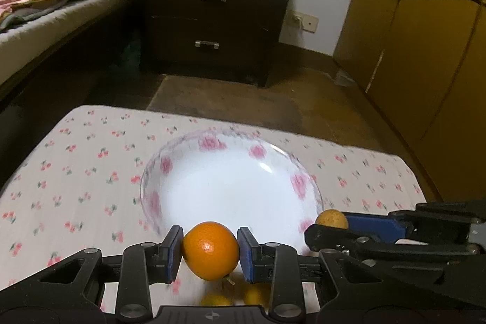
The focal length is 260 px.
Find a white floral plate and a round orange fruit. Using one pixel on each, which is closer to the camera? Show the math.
White floral plate: pixel (233, 179), depth ≈ 30.3 cm
Round orange fruit: pixel (209, 247), depth ≈ 13.3 cm
Compare the depths: 13.3 < 30.3
Closer to the camera: round orange fruit
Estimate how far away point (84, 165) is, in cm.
29.2
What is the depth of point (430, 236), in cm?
13.0
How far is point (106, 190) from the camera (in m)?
0.271
